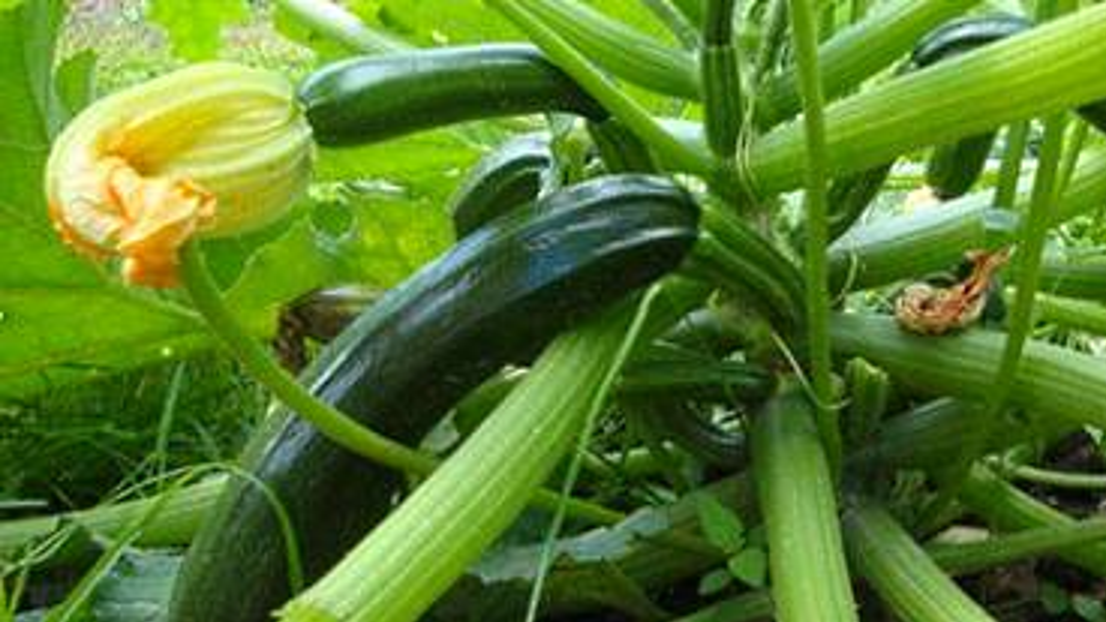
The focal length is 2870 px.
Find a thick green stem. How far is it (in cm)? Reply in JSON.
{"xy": [446, 518], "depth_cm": 87.5}
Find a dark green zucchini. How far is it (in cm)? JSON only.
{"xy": [401, 404], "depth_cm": 100.6}
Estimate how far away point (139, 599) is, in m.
1.070
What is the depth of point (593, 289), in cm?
99.7
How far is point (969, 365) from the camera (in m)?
1.071
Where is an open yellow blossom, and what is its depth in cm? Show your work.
Position in the image: (178, 166)
Endpoints: (52, 214), (302, 118)
Size in pixels = √((302 − 52)² + (214 − 118)²) = 268 px
Real size ≈ 8.1 cm
Distance = focal length × real size ÷ size in pixels = 2870 × 8.1 ÷ 268 = 86.7 cm
